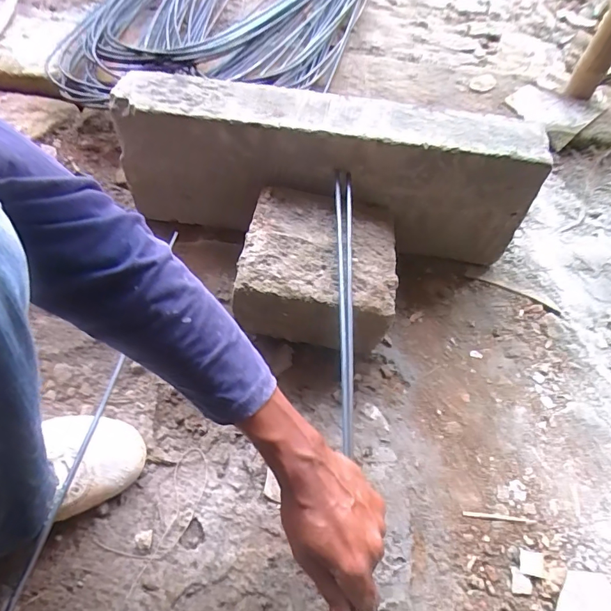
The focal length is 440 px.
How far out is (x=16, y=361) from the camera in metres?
0.21

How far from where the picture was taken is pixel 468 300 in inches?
26.51

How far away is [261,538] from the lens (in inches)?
19.65

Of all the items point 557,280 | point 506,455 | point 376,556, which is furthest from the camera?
point 557,280

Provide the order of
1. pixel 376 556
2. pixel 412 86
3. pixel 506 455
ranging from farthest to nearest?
pixel 412 86 > pixel 506 455 > pixel 376 556

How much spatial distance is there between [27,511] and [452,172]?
1.906ft

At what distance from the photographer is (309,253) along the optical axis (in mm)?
570

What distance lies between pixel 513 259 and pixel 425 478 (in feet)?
1.32

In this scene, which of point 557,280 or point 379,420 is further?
point 557,280

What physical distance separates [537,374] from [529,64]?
1.06 meters

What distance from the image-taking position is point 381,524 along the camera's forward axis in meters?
0.40

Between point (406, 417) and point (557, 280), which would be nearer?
point (406, 417)

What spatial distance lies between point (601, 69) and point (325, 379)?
89.6 centimetres

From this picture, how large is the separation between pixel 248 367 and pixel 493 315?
17.32 inches

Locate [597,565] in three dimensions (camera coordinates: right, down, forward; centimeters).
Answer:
(32.6, 29.1, 49.5)

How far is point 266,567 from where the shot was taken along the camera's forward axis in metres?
0.48

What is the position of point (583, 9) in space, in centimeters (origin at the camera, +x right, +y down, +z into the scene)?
(94.9, -101.3, 151.5)

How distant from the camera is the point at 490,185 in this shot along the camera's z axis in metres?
0.59

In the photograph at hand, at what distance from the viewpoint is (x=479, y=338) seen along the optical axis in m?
0.64

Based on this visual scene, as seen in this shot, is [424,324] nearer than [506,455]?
No

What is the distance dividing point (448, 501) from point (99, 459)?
40.3 centimetres

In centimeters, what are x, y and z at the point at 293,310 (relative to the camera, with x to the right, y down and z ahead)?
(-1.5, 0.7, 55.0)

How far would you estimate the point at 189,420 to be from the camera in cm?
59.5
